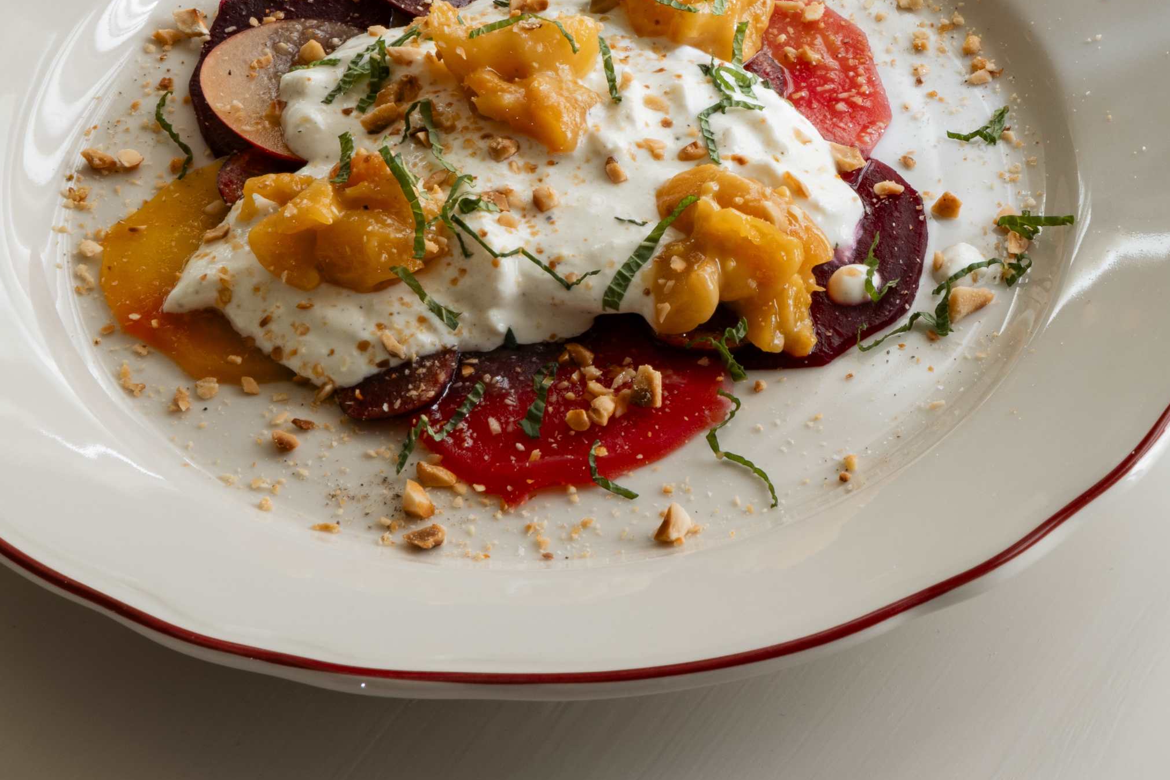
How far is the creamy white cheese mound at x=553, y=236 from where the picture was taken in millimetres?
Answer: Looks like 480 mm.
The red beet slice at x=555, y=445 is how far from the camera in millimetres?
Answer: It's 464 mm away.
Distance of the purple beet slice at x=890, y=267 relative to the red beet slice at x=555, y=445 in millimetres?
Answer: Around 71 mm, point to point.
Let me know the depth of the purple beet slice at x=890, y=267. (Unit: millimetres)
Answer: The depth is 494 mm.
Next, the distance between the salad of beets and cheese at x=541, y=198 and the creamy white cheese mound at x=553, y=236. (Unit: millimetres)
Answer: Close to 8 mm.
